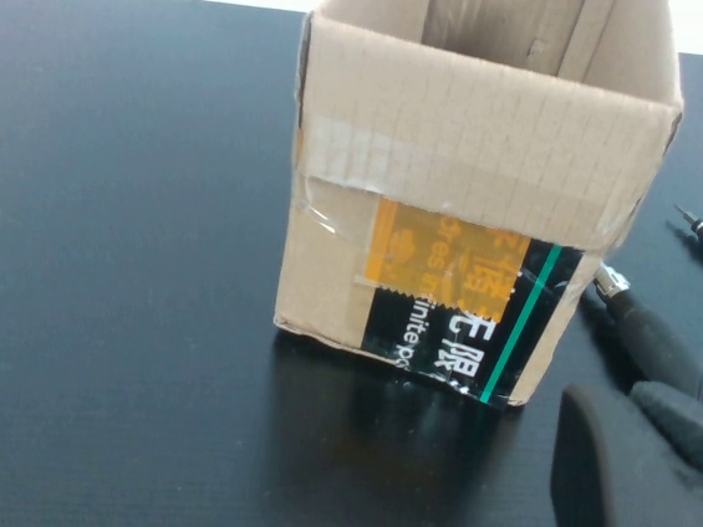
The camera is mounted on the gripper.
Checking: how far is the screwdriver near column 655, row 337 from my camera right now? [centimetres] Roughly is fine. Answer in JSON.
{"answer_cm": 31}
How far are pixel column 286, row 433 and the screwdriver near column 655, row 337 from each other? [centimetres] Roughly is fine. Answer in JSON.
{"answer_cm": 15}
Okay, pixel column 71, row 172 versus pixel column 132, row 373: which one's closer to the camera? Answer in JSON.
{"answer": "pixel column 132, row 373"}
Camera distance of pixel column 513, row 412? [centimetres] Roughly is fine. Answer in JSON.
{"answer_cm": 29}
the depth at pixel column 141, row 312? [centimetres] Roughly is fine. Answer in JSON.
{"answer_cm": 30}
